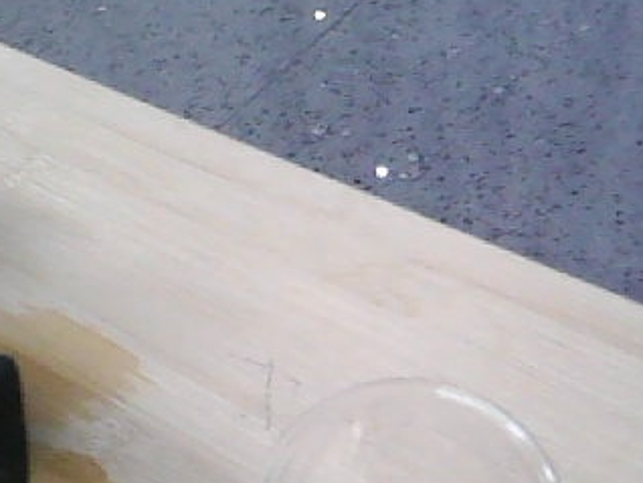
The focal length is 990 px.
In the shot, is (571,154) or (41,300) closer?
(41,300)

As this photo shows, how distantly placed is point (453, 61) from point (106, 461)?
208 mm

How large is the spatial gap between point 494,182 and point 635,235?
49 millimetres

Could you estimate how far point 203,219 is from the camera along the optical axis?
297 mm

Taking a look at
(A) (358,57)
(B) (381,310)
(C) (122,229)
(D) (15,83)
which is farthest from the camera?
(A) (358,57)

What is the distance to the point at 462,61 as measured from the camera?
1.234ft

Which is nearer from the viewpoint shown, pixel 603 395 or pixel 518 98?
pixel 603 395

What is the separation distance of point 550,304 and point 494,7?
0.594ft

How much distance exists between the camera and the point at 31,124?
337 millimetres

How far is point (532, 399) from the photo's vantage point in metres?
0.24

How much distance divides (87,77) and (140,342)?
155 millimetres

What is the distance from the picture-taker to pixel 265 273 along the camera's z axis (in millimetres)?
279

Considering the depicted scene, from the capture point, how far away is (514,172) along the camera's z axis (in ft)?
1.08

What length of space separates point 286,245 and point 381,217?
2.9 centimetres

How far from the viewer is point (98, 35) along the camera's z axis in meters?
0.41

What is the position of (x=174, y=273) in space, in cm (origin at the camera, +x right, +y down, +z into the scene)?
(-4.1, 0.9, 28.2)

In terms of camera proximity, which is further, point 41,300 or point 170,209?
point 170,209

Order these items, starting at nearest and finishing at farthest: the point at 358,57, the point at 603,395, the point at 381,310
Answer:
the point at 603,395
the point at 381,310
the point at 358,57

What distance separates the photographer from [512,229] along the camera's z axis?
0.31 m

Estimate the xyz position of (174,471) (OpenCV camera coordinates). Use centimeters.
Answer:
(-3.4, 5.3, 23.7)

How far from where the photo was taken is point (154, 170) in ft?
1.03

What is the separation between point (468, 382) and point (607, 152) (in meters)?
0.12

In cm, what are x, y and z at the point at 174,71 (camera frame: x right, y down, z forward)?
(-5.7, -6.6, 38.4)
